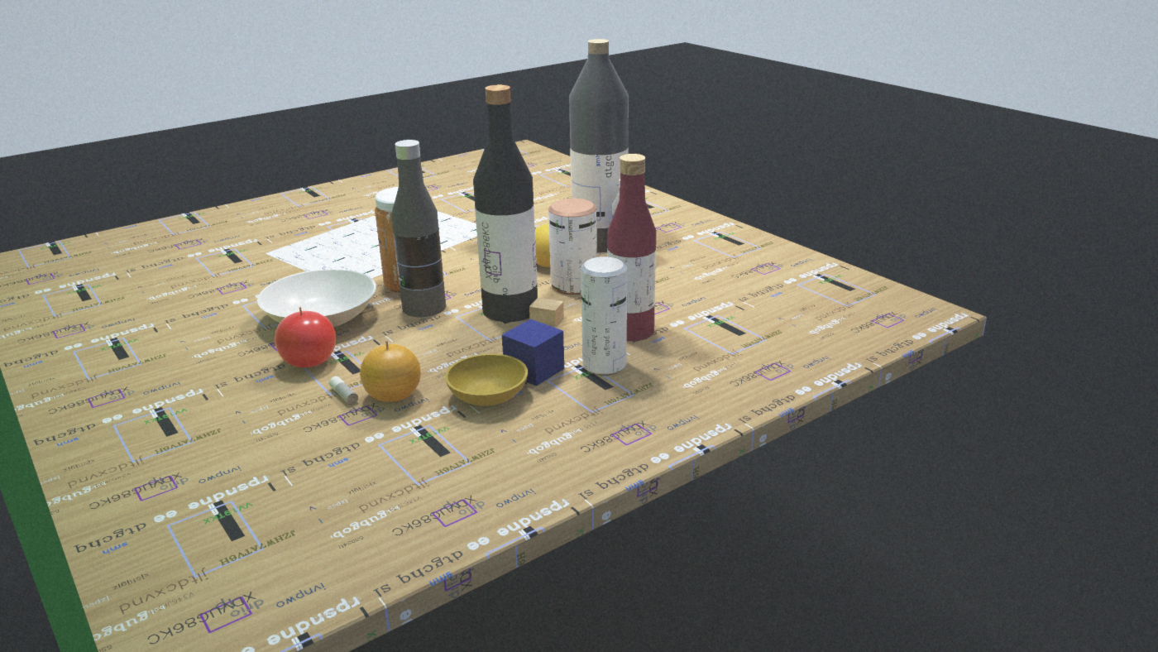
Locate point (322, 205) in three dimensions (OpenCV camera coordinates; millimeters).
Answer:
(-458, -215, 1668)

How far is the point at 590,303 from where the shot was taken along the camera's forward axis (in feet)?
3.514

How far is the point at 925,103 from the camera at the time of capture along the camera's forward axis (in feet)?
17.909

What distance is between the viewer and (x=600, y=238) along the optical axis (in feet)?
4.724

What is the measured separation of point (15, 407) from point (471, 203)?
0.809 meters

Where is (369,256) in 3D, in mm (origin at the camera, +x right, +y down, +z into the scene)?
(-326, -107, 1452)

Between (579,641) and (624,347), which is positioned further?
(579,641)

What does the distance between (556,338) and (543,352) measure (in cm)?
2.4

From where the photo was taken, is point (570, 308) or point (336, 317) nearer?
point (336, 317)

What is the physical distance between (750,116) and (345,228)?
13.367 feet

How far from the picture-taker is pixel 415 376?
105.1 cm

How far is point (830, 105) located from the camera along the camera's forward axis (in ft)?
17.874

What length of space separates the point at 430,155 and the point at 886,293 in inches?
145.00

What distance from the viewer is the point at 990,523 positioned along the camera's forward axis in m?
2.096

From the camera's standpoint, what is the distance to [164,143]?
499.1 centimetres

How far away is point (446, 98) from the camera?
5769 mm

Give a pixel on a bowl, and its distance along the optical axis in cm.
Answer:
(318, 294), 130.4 cm

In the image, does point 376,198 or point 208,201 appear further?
point 208,201
